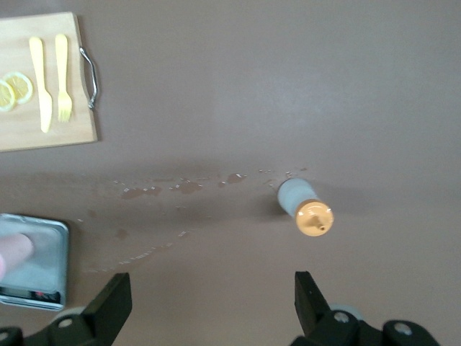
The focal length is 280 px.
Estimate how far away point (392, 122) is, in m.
0.54
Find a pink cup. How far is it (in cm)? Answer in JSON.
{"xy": [16, 246], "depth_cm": 52.3}
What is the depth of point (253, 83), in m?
0.54
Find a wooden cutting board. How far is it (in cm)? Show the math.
Location: (21, 132)
Opposite edges: (35, 16), (48, 146)
Size in the image = sqrt((48 - 35)^2 + (146 - 16)^2) = 131 px
Real size ≈ 24.2 cm
Distance = focal length * real size / size in the image = 280 * 24.2 / 131 = 51.7 cm
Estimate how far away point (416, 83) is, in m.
0.53
